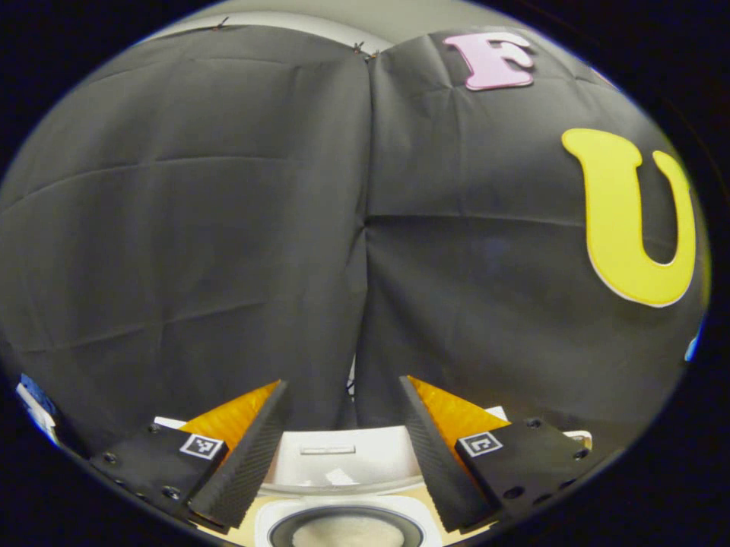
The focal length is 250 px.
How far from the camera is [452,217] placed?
497 mm

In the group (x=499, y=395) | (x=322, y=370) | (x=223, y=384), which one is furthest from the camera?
(x=322, y=370)

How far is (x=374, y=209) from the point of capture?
25.96 inches

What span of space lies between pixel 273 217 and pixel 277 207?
29 mm

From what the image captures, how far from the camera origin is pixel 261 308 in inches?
22.11

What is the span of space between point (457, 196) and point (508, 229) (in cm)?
13.9

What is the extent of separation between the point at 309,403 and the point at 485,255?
0.70m

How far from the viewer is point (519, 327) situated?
16.20 inches

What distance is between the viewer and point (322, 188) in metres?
0.58

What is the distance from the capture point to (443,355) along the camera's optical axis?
1.842 ft

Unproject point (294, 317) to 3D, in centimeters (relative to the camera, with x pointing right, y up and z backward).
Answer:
(-18.3, -13.0, -60.6)

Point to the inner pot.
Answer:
[347,532]

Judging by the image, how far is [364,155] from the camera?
2.021ft

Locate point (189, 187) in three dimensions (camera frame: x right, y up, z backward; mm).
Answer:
(-388, 226, -409)

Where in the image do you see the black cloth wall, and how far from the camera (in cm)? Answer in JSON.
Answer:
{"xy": [200, 227], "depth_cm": 45.0}

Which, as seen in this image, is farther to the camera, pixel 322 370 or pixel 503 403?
pixel 322 370

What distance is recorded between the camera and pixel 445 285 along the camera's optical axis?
53.9 centimetres

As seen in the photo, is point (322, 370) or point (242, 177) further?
point (322, 370)

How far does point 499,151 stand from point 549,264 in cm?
26.8
